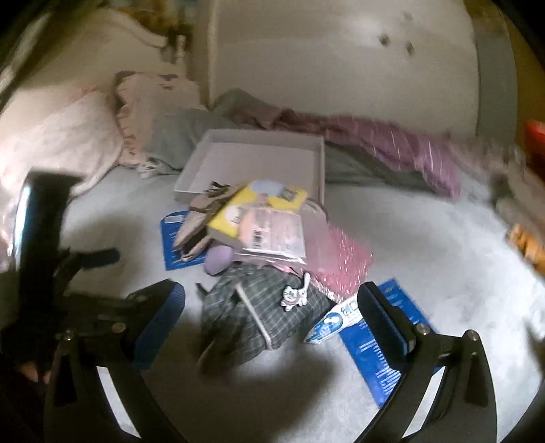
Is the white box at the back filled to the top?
No, the white box looks empty.

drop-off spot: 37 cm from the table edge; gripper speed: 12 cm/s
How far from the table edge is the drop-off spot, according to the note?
The note puts the drop-off spot 37 cm from the table edge.

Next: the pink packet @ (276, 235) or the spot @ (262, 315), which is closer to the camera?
spot @ (262, 315)

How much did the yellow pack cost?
The photo can't tell me that.

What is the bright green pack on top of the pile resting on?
The pack on top of the pile is yellow rather than green, and it rests on other items in the pile.

